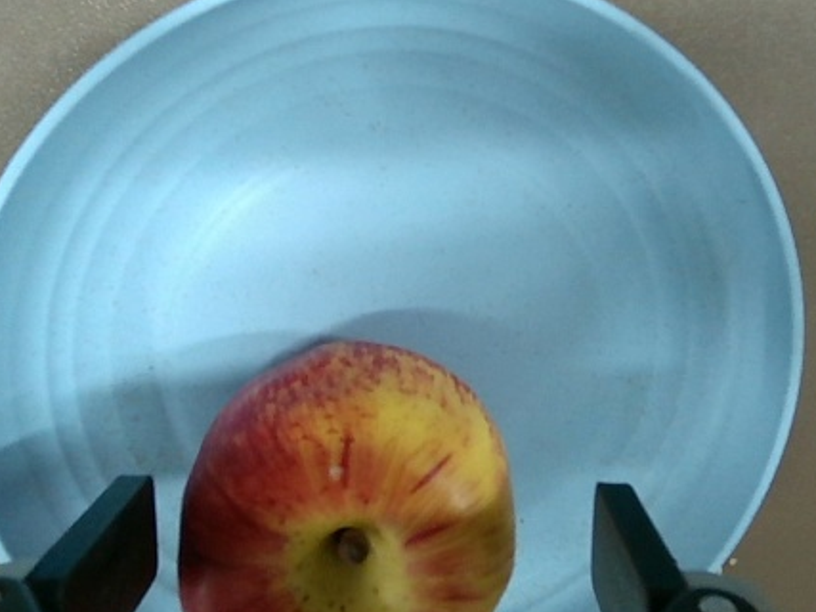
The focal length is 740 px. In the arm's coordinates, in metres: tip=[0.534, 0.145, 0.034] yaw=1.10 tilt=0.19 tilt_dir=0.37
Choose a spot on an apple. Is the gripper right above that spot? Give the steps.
Apple: pixel (346, 528)
Going straight down, the gripper lands at: (376, 525)
Offset right in the picture: about -0.007 m
Offset up in the picture: about 0.013 m
Picture right, in the arm's axes = (cos(yaw), sin(yaw)) = (cos(1.10), sin(1.10)) = (0.454, 0.891)
Picture up, in the arm's axes = (-sin(yaw), cos(yaw)) = (-0.891, 0.454)
Move = offset right * picture right + offset up * picture up = -0.007 * (0.454, 0.891) + 0.013 * (-0.891, 0.454) = (-0.015, 0.000) m
Target = tip + move = (0.534, 0.145) + (-0.015, 0.000) = (0.519, 0.145) m
Distance to move = sqrt((-0.015)^2 + 0.000^2) = 0.015 m
Lined up (within 0.02 m)? 0.015 < 0.02, so yes
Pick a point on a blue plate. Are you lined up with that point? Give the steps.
Blue plate: pixel (440, 155)
Going straight down, the gripper lands at: (376, 525)
Offset right in the picture: about 0.021 m
Offset up in the picture: about 0.078 m
Picture right, in the arm's axes = (cos(yaw), sin(yaw)) = (cos(1.10), sin(1.10)) = (0.454, 0.891)
Picture up, in the arm's axes = (-sin(yaw), cos(yaw)) = (-0.891, 0.454)
Move = offset right * picture right + offset up * picture up = 0.021 * (0.454, 0.891) + 0.078 * (-0.891, 0.454) = (-0.060, 0.054) m
Target = tip + move = (0.534, 0.145) + (-0.060, 0.054) = (0.474, 0.199) m
Distance to move = sqrt((-0.060)^2 + 0.054^2) = 0.081 m
Lined up (within 0.02 m)? 0.081 >= 0.02, so no
